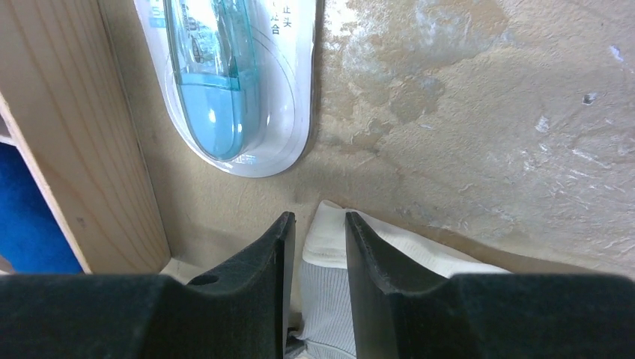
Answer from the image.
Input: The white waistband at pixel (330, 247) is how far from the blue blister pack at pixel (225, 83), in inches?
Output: Approx. 3.8 in
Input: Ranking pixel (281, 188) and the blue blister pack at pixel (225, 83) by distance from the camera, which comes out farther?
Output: Pixel (281, 188)
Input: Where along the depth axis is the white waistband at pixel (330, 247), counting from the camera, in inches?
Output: Approx. 6.6 in
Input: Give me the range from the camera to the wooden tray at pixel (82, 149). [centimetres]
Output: Approx. 13.9 cm
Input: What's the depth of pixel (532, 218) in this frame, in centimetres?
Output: Approx. 12.6 cm
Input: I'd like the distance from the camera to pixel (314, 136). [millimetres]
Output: Approx. 136 mm
